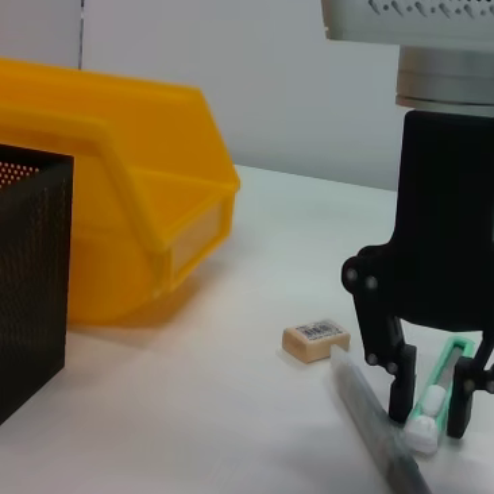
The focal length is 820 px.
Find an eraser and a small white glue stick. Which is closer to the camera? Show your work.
Eraser: at (316, 338), depth: about 45.1 cm
Small white glue stick: at (425, 429), depth: about 37.4 cm
Compare the depths: 37.4 < 45.1
Answer: small white glue stick
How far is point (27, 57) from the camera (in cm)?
78.3
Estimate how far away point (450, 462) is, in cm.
37.3
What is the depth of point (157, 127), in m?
0.553
